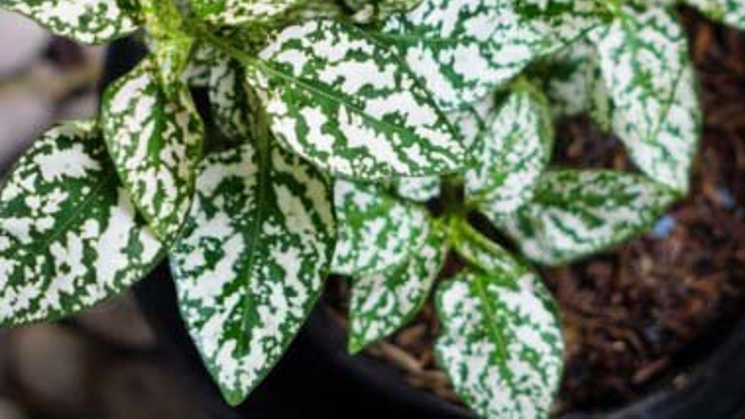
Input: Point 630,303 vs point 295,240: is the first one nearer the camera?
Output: no
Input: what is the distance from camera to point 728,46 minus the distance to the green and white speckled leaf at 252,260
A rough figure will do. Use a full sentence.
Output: The depth of point 728,46 exceeds that of the green and white speckled leaf at 252,260 by 4 inches.
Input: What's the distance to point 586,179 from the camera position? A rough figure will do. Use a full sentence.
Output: Measured from the camera, point 586,179 is 17 inches away.
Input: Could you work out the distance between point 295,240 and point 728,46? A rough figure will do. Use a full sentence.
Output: The estimated distance from point 728,46 to point 295,240 is 6 inches.
